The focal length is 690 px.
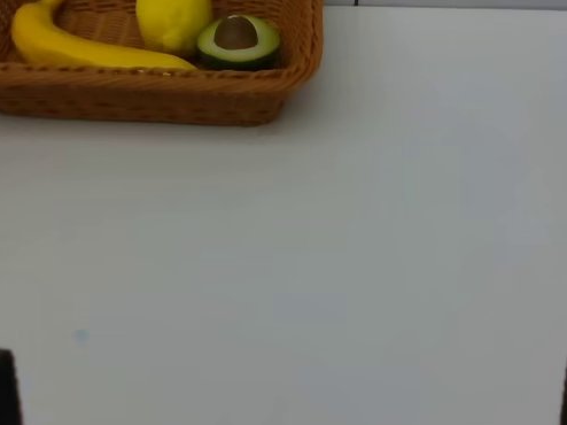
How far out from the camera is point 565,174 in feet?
1.696

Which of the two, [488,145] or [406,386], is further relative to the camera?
[488,145]

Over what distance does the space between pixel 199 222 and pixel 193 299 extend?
0.214 ft

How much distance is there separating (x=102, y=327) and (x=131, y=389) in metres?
0.047

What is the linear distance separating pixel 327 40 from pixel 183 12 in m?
0.150

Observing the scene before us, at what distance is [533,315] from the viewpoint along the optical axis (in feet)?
1.415

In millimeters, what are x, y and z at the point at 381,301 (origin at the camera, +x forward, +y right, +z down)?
(437, 62, 56)

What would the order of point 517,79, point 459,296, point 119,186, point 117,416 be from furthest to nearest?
point 517,79, point 119,186, point 459,296, point 117,416

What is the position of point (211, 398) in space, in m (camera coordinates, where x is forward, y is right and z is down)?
(0.391, -0.040, 0.104)

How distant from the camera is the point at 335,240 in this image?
47.0cm

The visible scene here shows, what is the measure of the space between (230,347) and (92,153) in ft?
0.671

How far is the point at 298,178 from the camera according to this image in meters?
0.510

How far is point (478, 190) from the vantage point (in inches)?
19.83

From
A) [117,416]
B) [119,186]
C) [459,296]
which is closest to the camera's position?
[117,416]

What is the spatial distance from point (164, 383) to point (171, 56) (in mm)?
265

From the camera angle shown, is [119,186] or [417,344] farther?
[119,186]

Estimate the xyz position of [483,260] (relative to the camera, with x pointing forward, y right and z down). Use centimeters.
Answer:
(46.0, 13.2, 3.1)

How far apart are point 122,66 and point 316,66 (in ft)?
0.505

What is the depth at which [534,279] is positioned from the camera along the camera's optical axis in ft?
1.476

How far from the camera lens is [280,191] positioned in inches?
19.77

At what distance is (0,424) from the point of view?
0.110 metres

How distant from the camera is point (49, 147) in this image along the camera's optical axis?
1.740ft
